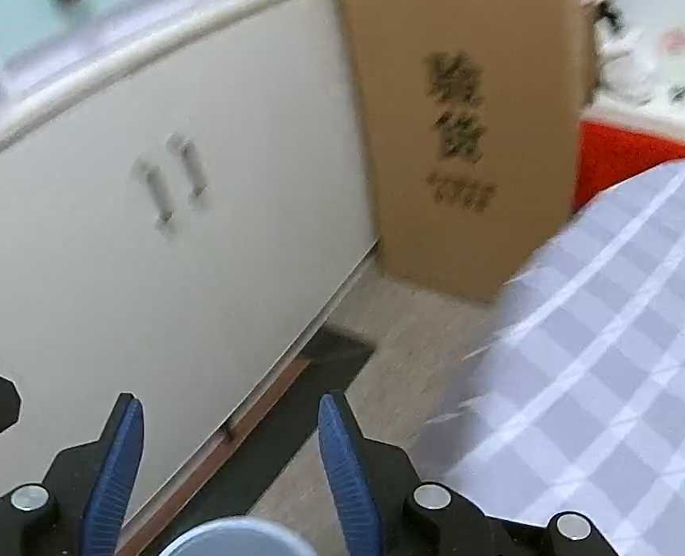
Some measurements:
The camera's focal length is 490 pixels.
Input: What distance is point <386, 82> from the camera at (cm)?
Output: 94.3 centimetres.
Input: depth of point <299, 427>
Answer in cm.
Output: 100.8 centimetres.
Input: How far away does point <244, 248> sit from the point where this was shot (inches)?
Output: 33.4 inches.
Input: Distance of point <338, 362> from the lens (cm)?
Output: 112.6 centimetres.
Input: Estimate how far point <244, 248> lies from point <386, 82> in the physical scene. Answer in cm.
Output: 44.5 centimetres.
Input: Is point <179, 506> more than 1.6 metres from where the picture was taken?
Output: No.
